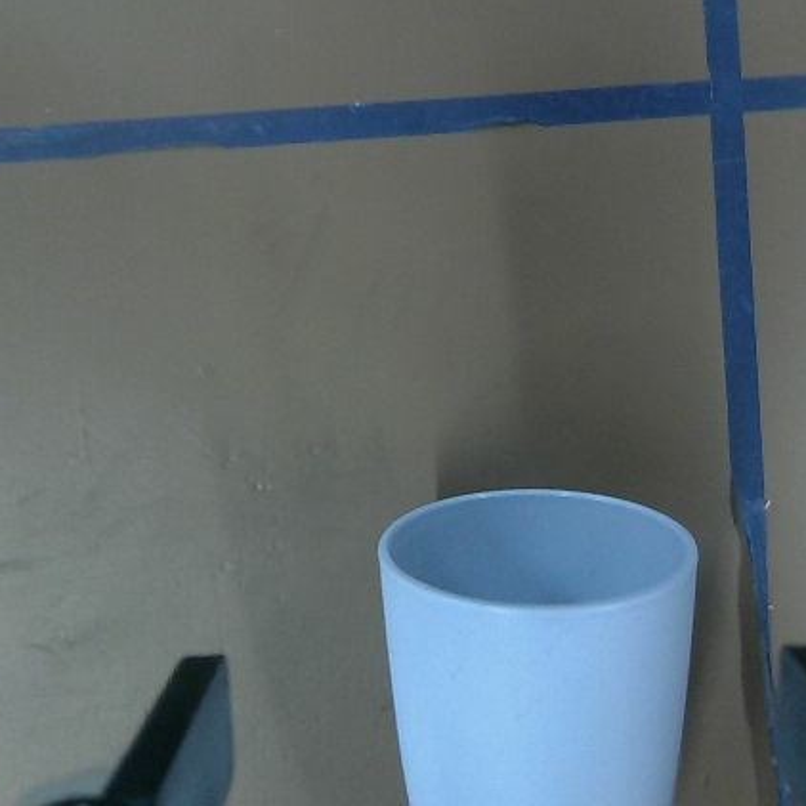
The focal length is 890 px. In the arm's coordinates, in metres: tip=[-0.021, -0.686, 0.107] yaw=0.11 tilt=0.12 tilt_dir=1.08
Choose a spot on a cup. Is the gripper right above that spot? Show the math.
Cup: pixel (497, 562)
Where the gripper would land: (479, 620)
Error right in the picture ≈ 0.014 m
Error up in the picture ≈ -0.004 m
Picture right, in the arm's axes = (cos(yaw), sin(yaw)) = (cos(0.11), sin(0.11)) = (0.994, 0.110)
Picture up, in the arm's axes = (-sin(yaw), cos(yaw)) = (-0.110, 0.994)
Move = error right * picture right + error up * picture up = 0.014 * (0.994, 0.110) + (-0.004) * (-0.110, 0.994) = (0.014, -0.002) m
Target = tip + move = (-0.021, -0.686) + (0.014, -0.002) = (-0.007, -0.688) m
Distance to move = sqrt(0.014^2 + (-0.002)^2) = 0.014 m
Lined up (within 0.02 m)? 0.014 < 0.02, so yes
